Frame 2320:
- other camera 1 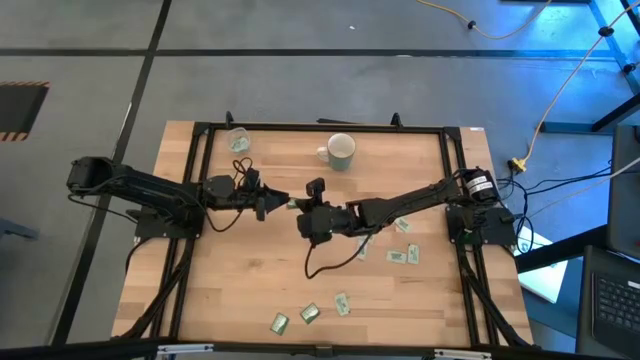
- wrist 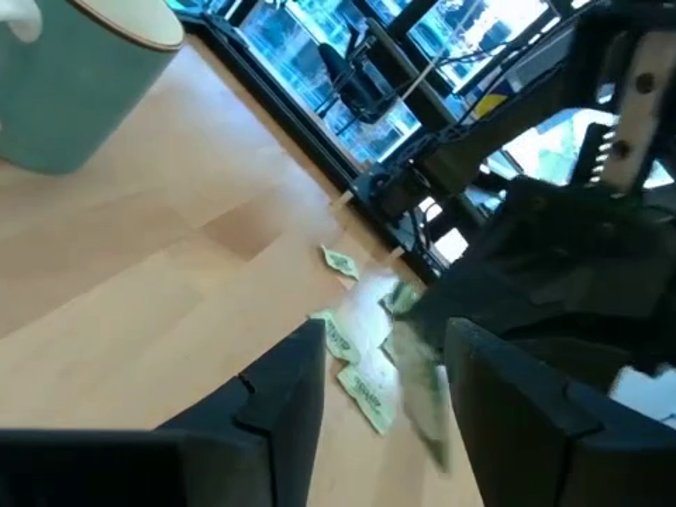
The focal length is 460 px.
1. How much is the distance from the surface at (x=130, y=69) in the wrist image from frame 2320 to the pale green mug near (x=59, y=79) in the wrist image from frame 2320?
Around 3.7 cm, point to point.
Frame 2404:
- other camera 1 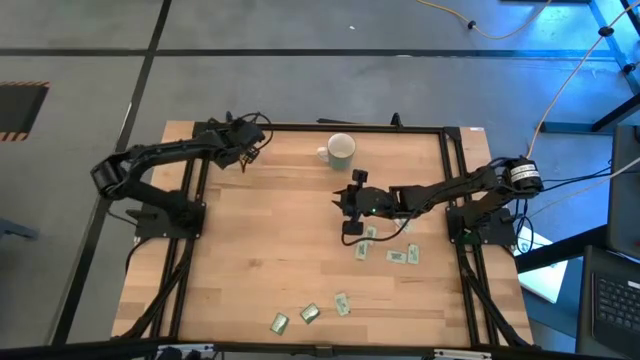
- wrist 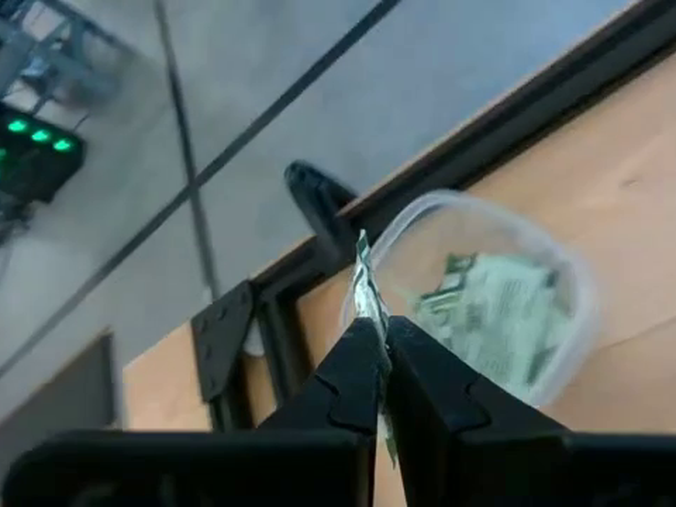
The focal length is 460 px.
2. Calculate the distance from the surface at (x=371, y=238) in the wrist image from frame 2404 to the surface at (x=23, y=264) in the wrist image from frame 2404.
314.1 cm
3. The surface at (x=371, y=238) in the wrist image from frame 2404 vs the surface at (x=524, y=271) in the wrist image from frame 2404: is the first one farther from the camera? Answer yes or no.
yes
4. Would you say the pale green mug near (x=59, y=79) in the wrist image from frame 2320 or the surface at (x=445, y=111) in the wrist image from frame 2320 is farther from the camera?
The surface at (x=445, y=111) in the wrist image from frame 2320 is more distant.
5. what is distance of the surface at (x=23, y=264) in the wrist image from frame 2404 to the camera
272.2 cm, roughly.
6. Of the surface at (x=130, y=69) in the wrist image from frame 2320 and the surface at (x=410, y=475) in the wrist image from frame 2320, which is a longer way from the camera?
The surface at (x=410, y=475) in the wrist image from frame 2320, I'd say.
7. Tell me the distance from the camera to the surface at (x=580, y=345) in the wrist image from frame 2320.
It's roughly 15.4 cm from the lens.
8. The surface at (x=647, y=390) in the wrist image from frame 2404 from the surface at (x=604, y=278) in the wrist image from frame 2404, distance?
I get 4.7 cm.
